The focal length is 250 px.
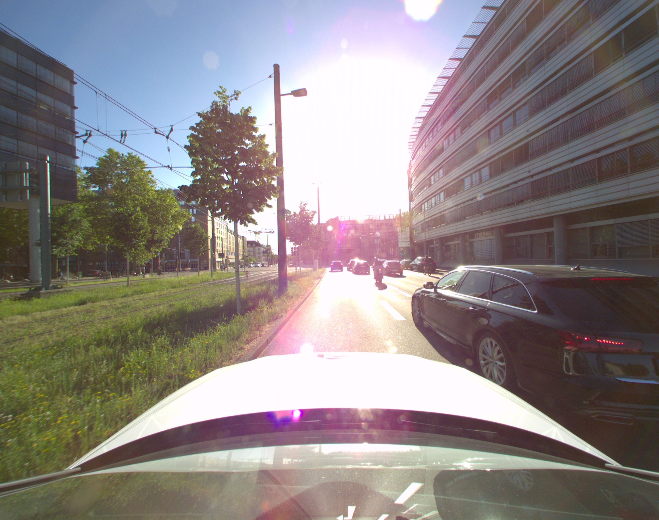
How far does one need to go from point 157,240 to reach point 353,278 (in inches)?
1274

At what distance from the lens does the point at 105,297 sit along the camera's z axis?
1278 centimetres

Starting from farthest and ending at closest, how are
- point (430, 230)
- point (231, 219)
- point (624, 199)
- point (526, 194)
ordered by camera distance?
point (430, 230), point (526, 194), point (624, 199), point (231, 219)

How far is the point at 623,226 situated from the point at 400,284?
13.8 m

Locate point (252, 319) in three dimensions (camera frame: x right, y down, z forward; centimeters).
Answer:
(-191, 140, 577)

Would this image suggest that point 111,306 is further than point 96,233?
No

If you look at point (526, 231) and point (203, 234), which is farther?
point (203, 234)

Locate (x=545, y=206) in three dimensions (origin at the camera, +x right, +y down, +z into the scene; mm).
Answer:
(15878, -3866, 18492)

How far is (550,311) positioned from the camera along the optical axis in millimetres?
2317

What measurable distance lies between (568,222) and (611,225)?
2.52 metres

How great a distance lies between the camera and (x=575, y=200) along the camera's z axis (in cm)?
1638

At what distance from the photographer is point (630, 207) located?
14663 millimetres

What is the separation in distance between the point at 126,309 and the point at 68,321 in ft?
6.32

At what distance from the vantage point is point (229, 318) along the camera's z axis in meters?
6.08

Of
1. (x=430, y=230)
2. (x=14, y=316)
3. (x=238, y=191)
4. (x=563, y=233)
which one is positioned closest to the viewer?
(x=238, y=191)

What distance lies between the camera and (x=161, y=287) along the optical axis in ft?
58.0

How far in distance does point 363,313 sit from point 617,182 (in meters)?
17.9

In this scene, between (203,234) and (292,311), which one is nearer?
(292,311)

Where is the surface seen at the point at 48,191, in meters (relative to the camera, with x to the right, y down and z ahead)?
(-15.34, -3.56, 13.26)

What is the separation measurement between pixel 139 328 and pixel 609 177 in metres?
23.5

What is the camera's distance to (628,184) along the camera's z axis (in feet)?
44.9

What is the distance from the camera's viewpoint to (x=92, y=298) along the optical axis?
11992 mm

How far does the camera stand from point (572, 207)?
16.6 m
